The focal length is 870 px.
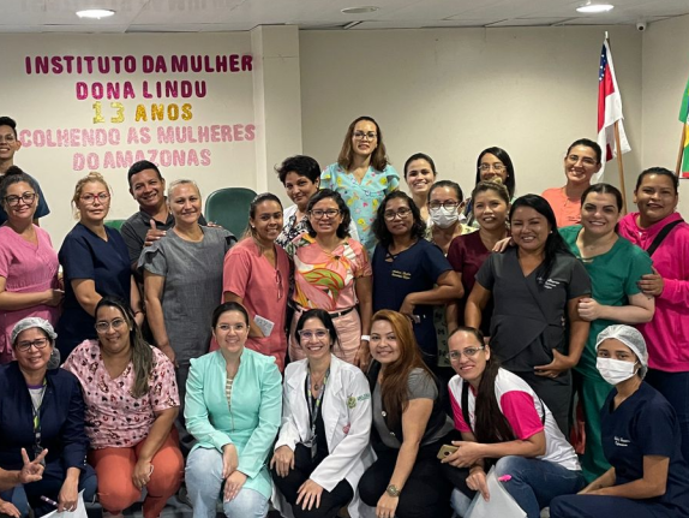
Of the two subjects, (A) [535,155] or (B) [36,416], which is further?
(A) [535,155]

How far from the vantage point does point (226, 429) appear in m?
3.62

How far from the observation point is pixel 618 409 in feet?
10.4

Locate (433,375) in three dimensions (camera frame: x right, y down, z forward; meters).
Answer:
(0.36, 0.48, 3.68)

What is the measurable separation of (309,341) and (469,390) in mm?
649

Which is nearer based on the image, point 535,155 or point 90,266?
point 90,266

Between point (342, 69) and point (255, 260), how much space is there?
4387 mm

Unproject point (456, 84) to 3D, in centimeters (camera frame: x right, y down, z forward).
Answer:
(101, -159, 809)

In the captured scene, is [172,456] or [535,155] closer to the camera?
[172,456]

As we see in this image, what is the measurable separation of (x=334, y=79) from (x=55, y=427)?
5.03 meters

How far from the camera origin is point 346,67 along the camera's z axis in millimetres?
7777

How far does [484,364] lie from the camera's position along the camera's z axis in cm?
338

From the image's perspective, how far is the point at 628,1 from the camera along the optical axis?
694 centimetres

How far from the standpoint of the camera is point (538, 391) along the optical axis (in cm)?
358

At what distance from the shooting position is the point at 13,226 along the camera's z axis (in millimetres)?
3711

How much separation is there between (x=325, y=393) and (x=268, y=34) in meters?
4.39

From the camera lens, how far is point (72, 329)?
379 centimetres

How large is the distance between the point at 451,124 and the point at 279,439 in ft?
16.8

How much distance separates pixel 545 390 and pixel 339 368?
817mm

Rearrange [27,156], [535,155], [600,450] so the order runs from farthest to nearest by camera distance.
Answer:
1. [535,155]
2. [27,156]
3. [600,450]

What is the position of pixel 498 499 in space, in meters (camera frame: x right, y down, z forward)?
(0.55, 0.87, 3.24)

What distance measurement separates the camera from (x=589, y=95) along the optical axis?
27.9 ft

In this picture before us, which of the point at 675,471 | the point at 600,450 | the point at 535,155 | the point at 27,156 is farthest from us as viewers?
the point at 535,155
